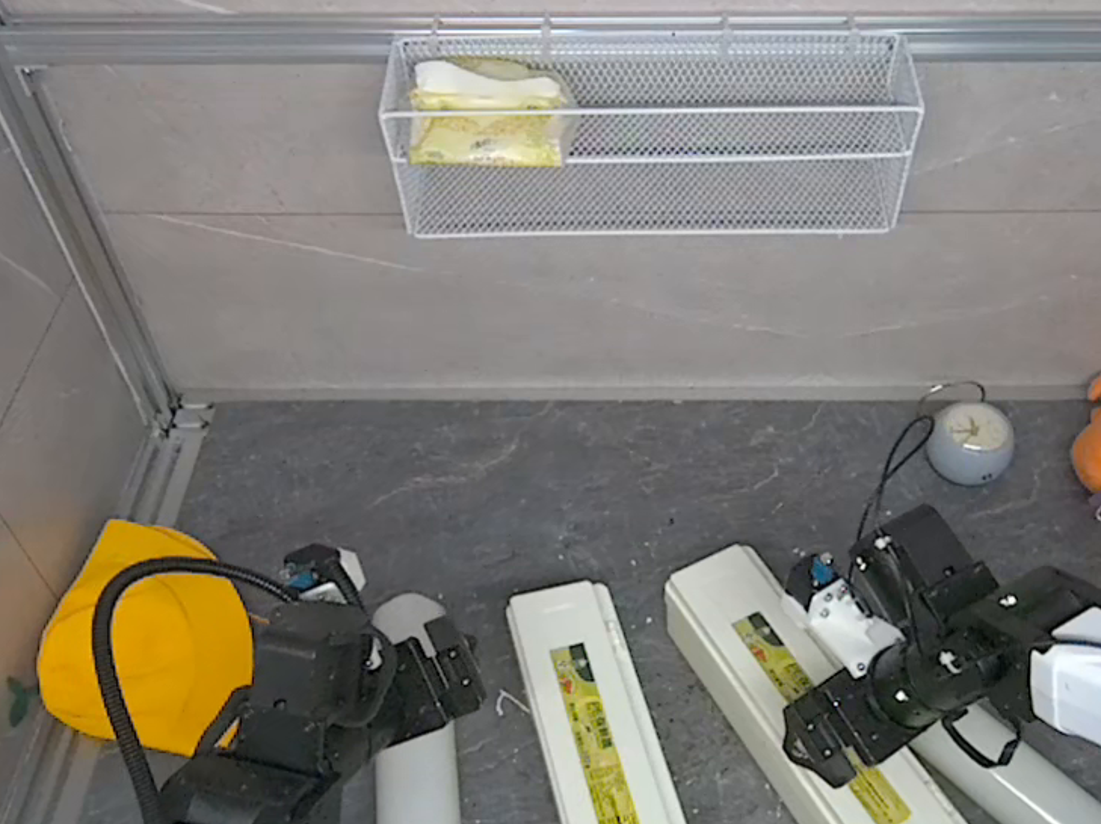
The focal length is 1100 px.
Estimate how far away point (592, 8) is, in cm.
92.9
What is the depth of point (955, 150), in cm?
104.3
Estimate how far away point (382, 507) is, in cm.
114.0
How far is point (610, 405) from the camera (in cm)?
121.7
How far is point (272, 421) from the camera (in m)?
1.214
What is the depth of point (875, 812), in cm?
83.2
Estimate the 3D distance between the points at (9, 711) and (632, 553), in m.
0.582
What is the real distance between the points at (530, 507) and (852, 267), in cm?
41.4
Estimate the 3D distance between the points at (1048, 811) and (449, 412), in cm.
72.0
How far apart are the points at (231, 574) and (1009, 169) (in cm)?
79.0
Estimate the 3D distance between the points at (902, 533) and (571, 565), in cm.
45.9
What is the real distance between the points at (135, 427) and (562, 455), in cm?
49.7
